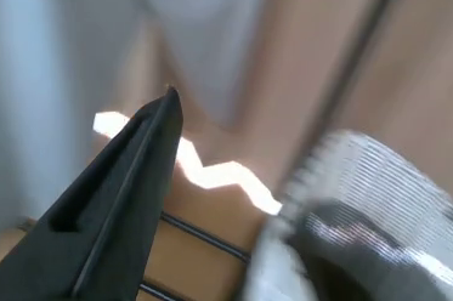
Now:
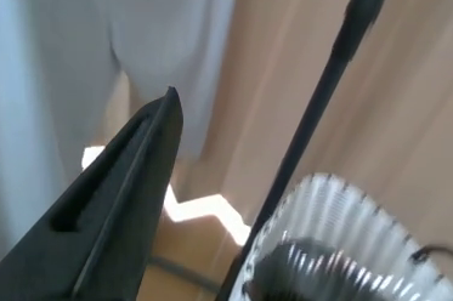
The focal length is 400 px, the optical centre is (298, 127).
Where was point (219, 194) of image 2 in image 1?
[242, 163]
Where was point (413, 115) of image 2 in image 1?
[447, 77]
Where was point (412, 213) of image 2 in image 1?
[441, 182]
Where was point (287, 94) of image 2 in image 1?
[314, 54]
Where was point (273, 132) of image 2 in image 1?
[299, 97]
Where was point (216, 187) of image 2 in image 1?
[240, 154]
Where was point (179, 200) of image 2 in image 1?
[204, 164]
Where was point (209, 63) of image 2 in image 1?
[236, 17]
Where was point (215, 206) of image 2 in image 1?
[239, 175]
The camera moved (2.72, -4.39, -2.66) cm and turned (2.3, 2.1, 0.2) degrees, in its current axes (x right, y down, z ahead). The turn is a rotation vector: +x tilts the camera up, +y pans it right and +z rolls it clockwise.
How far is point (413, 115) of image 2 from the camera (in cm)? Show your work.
In image 1: (447, 77)
Lens distortion: small
With the camera's turn undone = (447, 77) rotated by (-2.3, -2.1, -0.2) degrees = (430, 93)
Disparity in y = 93 - 115 = -22 px
Pixels from centre = 93 - 127 = -34 px
Depth = (focal length × move down - pixels from centre × move ahead) / disparity = (400 × (-4.39) - (-34) × (-2.66)) / (-22) = (-1756 - 90.44) / (-22) = -1846.44 / (-22) = 83.9 cm
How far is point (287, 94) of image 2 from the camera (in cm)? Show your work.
In image 1: (314, 54)
Lens distortion: small
With the camera's turn undone = (314, 54) rotated by (-2.3, -2.1, -0.2) degrees = (299, 71)
Disparity in y = 71 - 94 = -23 px
Pixels from centre = 71 - 127 = -56 px
Depth = (focal length × move down - pixels from centre × move ahead) / disparity = (400 × (-4.39) - (-56) × (-2.66)) / (-23) = (-1756 - 148.96) / (-23) = -1904.96 / (-23) = 82.8 cm
